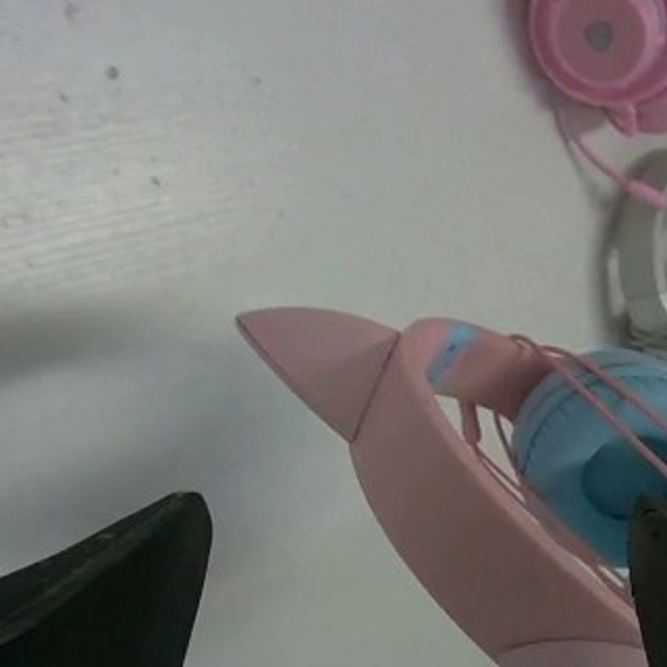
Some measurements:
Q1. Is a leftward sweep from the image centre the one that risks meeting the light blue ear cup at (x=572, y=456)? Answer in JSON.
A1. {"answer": "no"}

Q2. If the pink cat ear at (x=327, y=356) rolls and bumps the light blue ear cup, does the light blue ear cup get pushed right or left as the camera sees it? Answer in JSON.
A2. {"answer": "right"}

